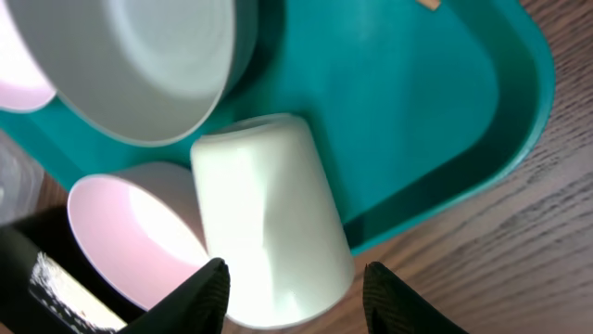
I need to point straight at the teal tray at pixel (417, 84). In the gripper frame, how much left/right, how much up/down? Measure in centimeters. right 5.6, up 4.6
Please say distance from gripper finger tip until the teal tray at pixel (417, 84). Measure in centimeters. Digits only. 10.1
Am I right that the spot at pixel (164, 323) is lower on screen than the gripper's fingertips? yes
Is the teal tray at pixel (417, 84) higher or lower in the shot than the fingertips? higher
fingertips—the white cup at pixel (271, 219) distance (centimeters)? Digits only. 3.6
